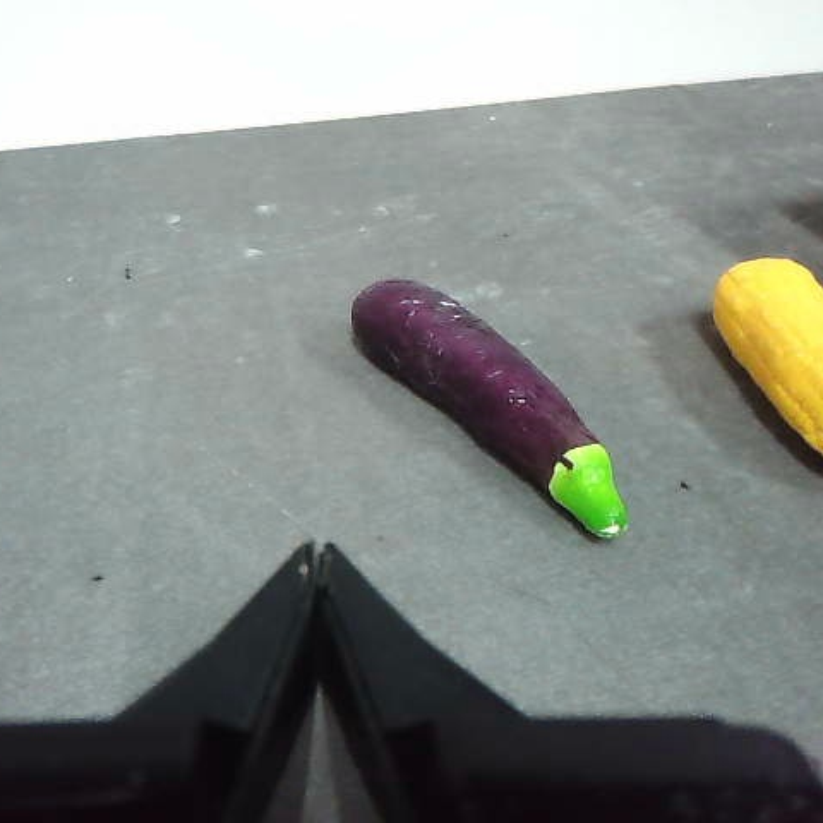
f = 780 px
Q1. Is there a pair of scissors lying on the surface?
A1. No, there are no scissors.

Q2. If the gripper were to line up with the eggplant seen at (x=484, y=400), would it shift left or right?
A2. right

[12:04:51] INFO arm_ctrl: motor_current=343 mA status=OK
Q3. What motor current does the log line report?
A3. The log line reports a motor current of 343 mA.

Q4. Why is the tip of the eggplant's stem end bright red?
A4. It isn't red; it's bright green.

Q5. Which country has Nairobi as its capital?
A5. Kenya.

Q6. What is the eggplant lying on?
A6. A flat grey surface.

